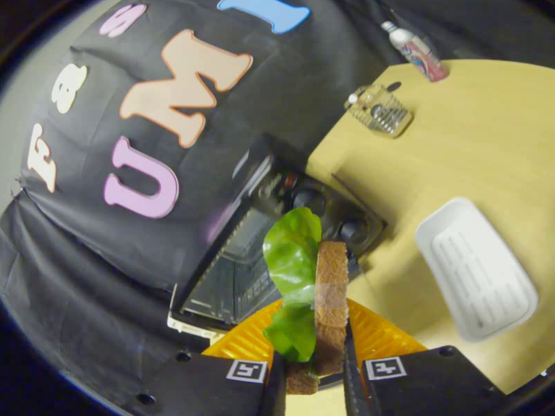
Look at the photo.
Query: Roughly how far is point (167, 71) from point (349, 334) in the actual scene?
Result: The Euclidean distance from point (167, 71) to point (349, 334) measures 31 in.
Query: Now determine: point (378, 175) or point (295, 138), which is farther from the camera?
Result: Ranking point (378, 175) and point (295, 138) by depth, the farther comes out as point (295, 138).
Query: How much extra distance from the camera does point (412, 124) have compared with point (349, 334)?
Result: Seen from the camera, point (412, 124) lies further off than point (349, 334) by about 11 in.
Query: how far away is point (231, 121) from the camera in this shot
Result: Point (231, 121) sits 25 in from the camera.
